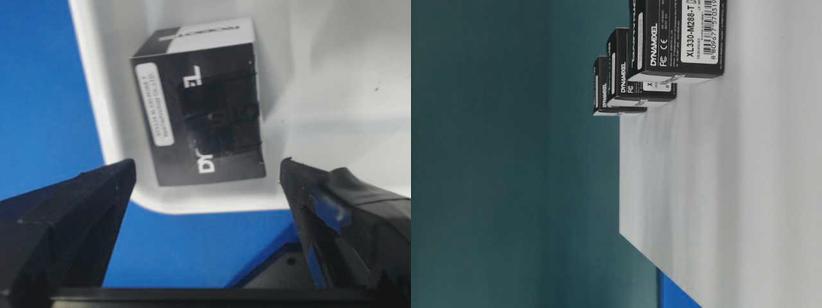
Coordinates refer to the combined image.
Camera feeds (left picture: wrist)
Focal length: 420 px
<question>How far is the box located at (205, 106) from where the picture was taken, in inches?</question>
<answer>6.3 in</answer>
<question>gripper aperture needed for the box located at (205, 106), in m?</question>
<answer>0.045 m</answer>
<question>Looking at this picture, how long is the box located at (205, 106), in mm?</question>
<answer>74 mm</answer>
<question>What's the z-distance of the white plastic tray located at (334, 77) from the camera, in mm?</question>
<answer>211 mm</answer>
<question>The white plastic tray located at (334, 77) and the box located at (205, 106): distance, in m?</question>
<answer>0.085 m</answer>
